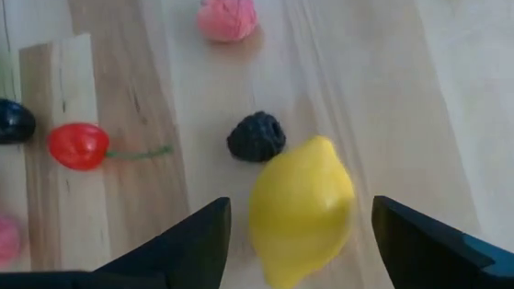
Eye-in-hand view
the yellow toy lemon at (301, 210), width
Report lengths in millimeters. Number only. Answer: 44
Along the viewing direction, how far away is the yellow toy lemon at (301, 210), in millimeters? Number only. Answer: 105
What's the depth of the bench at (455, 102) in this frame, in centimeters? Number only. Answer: 14.3
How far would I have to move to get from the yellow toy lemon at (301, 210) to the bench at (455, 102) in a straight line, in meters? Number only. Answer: 0.098
